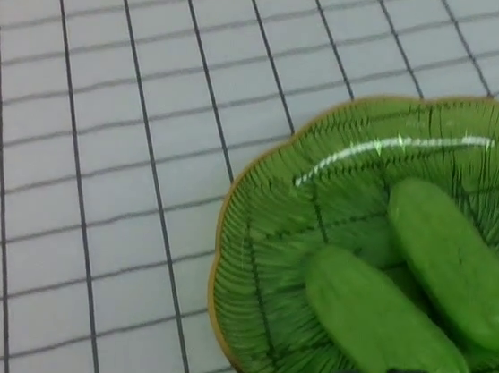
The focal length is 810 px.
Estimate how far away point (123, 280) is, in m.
0.48
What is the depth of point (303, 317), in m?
0.46
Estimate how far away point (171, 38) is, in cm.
60.1
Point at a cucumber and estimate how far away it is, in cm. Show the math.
Location: (476, 292)
Endpoints: (421, 285), (486, 244)
Size in pixels = √((486 − 421)² + (285 − 244)²) = 77 px
Physical size ≈ 4.2 cm
Depth = focal length × physical size ÷ size in pixels = 810 × 4.2 ÷ 77 = 44.2 cm
